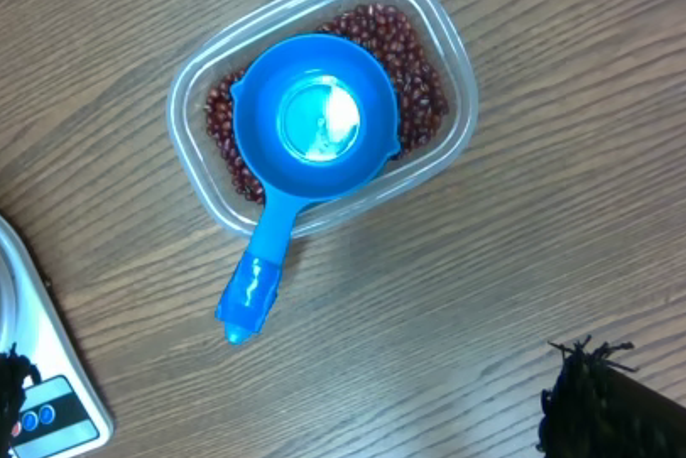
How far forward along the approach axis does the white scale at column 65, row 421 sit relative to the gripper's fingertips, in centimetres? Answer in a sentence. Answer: Along the tool axis, the white scale at column 65, row 421 sits beyond the tool tip by 20.8 cm.
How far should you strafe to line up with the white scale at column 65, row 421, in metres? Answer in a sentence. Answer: Seen from the wrist camera, the white scale at column 65, row 421 is offset from the fingertips by 0.162 m to the left.
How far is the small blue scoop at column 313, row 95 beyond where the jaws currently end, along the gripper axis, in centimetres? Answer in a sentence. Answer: The forward distance from the fingertips along the gripper's axis to the small blue scoop at column 313, row 95 is 23.5 cm.
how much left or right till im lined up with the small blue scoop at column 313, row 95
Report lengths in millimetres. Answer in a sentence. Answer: The arm's lateral step to align the jaws with the small blue scoop at column 313, row 95 is 11 mm to the right.
